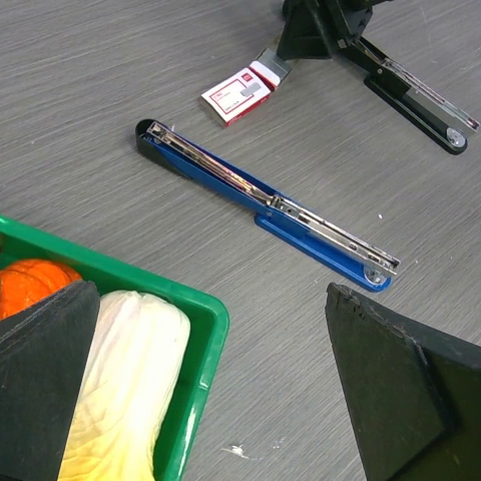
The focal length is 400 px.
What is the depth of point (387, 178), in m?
0.447
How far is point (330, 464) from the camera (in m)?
0.335
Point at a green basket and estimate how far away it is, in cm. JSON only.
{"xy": [98, 263], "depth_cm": 27.1}
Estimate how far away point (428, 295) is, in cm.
41.5
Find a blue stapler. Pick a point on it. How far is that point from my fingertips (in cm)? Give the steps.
Where the fingertips would meet: at (210, 291), depth ≈ 14.9 cm
Blue stapler: at (269, 205), depth ≈ 36.5 cm
Ahead = object depth - fingertip depth = 36.5 - 14.9 = 21.6 cm
Right of the fingertips ≈ 4.9 cm
Down from the fingertips ≈ -5.2 cm
Distance = sqrt(ahead^2 + right^2 + down^2) = sqrt(21.6^2 + 4.9^2 + (-5.2)^2) = 22.8 cm
